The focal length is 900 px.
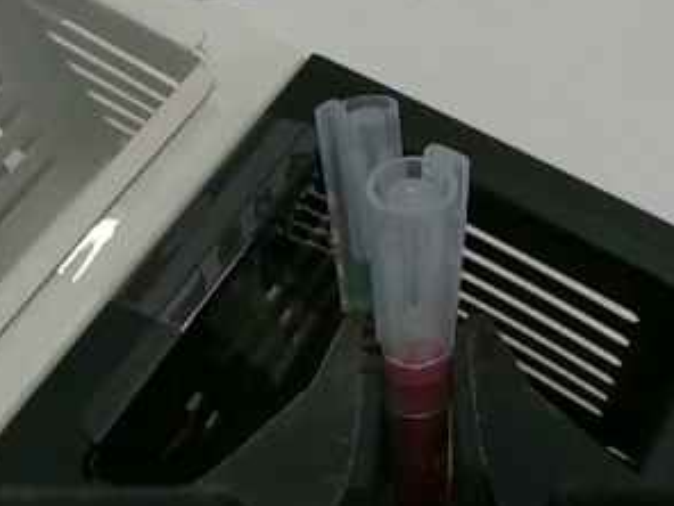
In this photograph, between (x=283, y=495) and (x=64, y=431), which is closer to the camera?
(x=283, y=495)

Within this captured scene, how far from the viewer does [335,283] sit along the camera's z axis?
181 millimetres

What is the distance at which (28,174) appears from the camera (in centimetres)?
27.0

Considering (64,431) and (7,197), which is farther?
(7,197)

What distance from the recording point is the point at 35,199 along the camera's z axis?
0.913 feet

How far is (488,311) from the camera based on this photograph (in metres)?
0.180

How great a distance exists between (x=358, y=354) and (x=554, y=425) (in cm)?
3.5

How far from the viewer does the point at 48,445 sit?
0.151 metres

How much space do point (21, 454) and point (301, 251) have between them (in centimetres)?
5.8

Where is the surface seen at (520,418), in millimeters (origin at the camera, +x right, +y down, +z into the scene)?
(20, 18, 97)

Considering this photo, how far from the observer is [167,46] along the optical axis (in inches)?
7.34

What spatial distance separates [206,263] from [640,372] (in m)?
0.080

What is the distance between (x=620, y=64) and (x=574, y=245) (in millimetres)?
186

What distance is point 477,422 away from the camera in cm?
9.7

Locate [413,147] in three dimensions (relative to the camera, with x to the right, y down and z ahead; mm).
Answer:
(14, -19, 163)

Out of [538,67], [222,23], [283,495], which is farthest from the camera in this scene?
[538,67]

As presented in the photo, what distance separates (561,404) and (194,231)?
0.081 meters

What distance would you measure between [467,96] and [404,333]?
0.705ft

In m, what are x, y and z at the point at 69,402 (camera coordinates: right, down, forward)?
(-0.043, 0.024, 0.154)

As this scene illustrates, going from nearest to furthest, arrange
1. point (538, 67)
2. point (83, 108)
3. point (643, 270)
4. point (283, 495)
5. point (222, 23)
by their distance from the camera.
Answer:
point (283, 495)
point (643, 270)
point (222, 23)
point (83, 108)
point (538, 67)

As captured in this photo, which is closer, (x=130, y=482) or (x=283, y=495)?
(x=283, y=495)

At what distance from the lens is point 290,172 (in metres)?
0.166

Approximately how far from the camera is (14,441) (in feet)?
0.500
